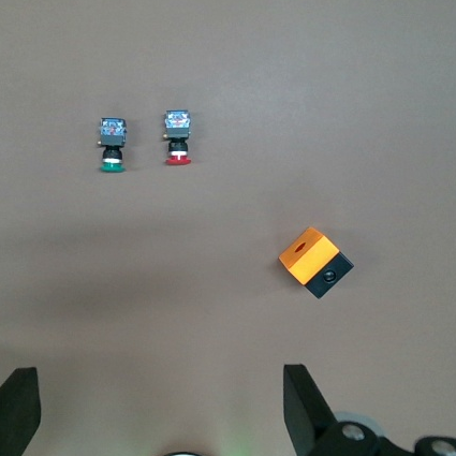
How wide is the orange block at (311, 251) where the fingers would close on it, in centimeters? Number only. 7.2
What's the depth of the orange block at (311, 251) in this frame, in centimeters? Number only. 59.7
